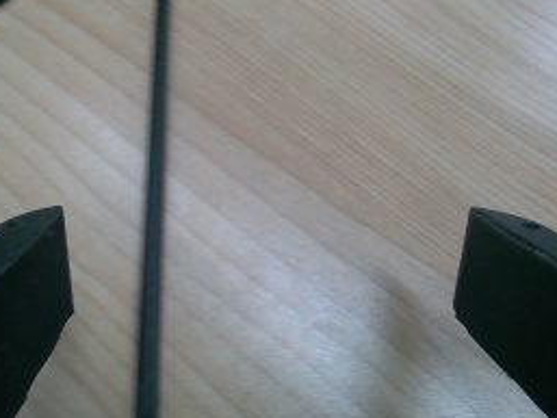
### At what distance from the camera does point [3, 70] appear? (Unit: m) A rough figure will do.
0.14m.

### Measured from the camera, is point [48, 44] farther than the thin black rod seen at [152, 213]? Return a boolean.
true

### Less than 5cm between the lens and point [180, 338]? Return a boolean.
false

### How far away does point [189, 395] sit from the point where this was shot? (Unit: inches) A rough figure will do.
4in, roughly.

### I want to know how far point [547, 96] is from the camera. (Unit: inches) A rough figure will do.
The camera is 6in from point [547, 96].

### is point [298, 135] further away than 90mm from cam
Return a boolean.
true

